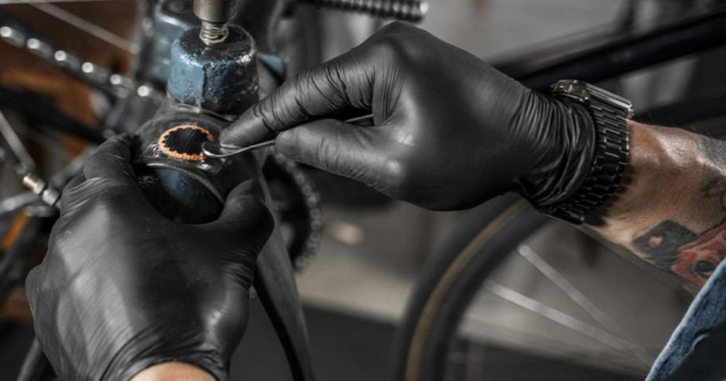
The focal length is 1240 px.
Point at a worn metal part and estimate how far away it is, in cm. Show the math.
Position in the image: (215, 72)
Opposite edges: (170, 67), (257, 78)
Apparent span = sqrt((257 - 170)^2 + (78 - 67)^2) = 88 px
True span ≈ 4.4 cm
Distance = focal length * true span / apparent span = 1240 * 4.4 / 88 = 62.0 cm
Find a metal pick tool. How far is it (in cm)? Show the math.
Position in the image: (233, 149)
Opposite edges: (203, 153), (372, 119)
Apparent span = sqrt((372 - 203)^2 + (153 - 119)^2) = 172 px
True span ≈ 8.5 cm
Distance = focal length * true span / apparent span = 1240 * 8.5 / 172 = 61.3 cm
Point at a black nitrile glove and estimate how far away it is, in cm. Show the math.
Position in the image: (424, 125)
Opposite edges: (246, 112), (593, 147)
Apparent span = sqrt((593 - 246)^2 + (147 - 112)^2) = 349 px
True span ≈ 16.9 cm
Distance = focal length * true span / apparent span = 1240 * 16.9 / 349 = 60.0 cm
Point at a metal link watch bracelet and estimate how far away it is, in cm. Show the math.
Position in the image: (605, 148)
Opposite edges: (581, 223), (602, 89)
Apparent span = sqrt((602 - 581)^2 + (223 - 89)^2) = 136 px
True span ≈ 7.1 cm
Distance = focal length * true span / apparent span = 1240 * 7.1 / 136 = 64.7 cm
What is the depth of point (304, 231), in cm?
87.5
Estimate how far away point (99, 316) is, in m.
0.555
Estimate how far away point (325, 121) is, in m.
0.605
